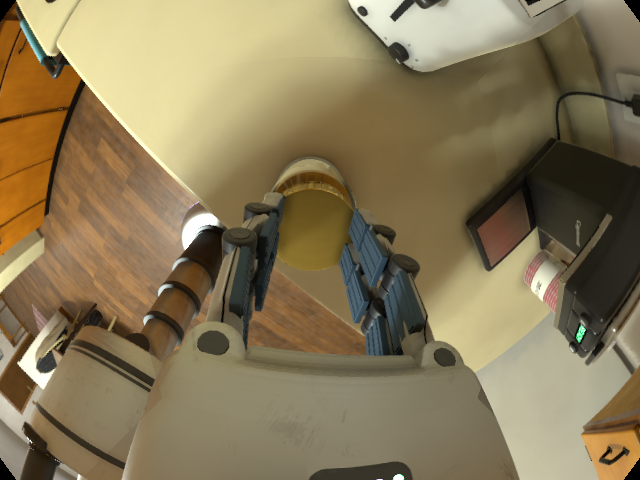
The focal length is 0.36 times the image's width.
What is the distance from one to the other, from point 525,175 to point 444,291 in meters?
0.25

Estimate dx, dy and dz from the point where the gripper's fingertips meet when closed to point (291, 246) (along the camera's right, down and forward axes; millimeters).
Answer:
(-18, 1, 25)

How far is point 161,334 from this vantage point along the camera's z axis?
43.5 cm

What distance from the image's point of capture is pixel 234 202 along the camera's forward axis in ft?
0.93

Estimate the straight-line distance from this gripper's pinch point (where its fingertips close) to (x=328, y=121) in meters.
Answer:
0.17

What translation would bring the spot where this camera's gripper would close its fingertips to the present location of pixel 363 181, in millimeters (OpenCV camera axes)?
(58, -76, 132)

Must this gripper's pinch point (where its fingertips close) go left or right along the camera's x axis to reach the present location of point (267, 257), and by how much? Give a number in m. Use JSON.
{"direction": "left", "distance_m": 0.021}

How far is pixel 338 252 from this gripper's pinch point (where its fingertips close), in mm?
35

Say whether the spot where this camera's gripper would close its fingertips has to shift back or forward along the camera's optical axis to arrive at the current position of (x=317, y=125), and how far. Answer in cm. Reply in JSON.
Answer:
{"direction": "forward", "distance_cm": 9.8}

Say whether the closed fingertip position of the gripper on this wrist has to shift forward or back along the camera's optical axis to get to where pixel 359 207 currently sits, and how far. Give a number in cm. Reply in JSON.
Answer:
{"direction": "forward", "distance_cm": 14.8}

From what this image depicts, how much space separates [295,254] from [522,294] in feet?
1.93

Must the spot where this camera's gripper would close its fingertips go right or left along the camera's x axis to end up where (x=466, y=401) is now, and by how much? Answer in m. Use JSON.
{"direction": "right", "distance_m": 0.039}

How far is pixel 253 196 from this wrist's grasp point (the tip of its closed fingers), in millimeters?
167

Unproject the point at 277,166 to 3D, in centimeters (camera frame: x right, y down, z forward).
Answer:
(-5.1, -8.8, 26.7)

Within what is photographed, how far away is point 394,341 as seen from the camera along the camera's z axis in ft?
0.26

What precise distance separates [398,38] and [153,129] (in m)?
0.31

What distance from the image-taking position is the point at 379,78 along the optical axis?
221 mm

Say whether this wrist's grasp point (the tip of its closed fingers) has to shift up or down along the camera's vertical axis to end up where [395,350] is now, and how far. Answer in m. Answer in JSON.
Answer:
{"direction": "down", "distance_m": 0.037}

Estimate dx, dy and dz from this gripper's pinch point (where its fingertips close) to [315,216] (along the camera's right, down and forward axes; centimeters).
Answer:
(0.0, -2.0, 1.5)

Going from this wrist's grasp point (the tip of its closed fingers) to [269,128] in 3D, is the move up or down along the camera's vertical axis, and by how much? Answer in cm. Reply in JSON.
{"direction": "up", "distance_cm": 13.3}
